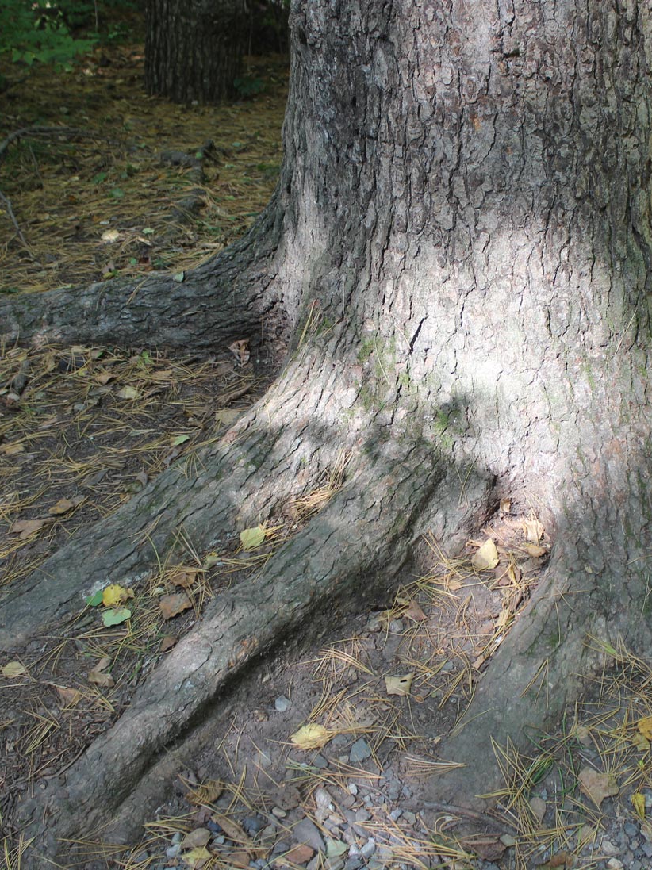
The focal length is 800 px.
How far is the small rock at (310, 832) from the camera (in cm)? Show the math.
Opposite edges: (298, 821), (322, 849)
Real size ≈ 8.9 cm
Size in pixels = √((322 - 298)² + (849 - 821)²) = 37 px
Depth = focal length × real size / size in pixels = 800 × 8.9 / 37 = 192.4 cm
